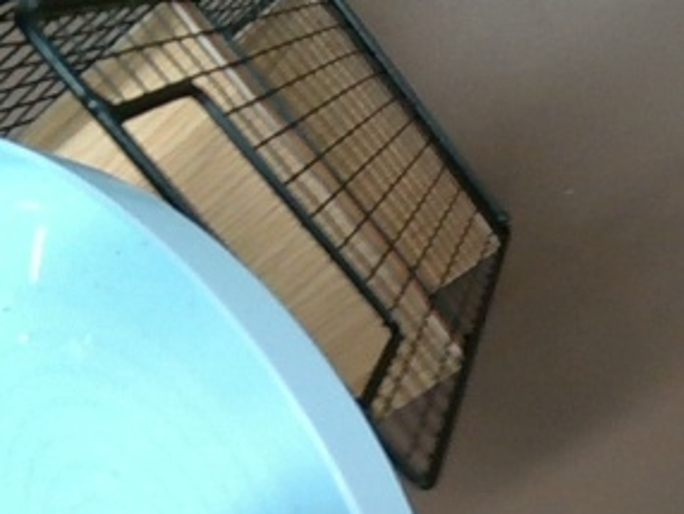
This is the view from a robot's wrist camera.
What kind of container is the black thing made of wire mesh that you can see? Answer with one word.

Basket

Assess if point x=575, y=424 is at a larger distance from the camera than the plate at x=70, y=512.

yes

How far is point x=663, y=512 from me, looking through this camera?

494 millimeters

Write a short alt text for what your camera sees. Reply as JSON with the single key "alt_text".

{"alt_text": "A shiny light blue round object beside a black wire mesh basket holding light wooden pieces, on a brown surface"}

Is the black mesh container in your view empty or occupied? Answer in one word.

Occupied

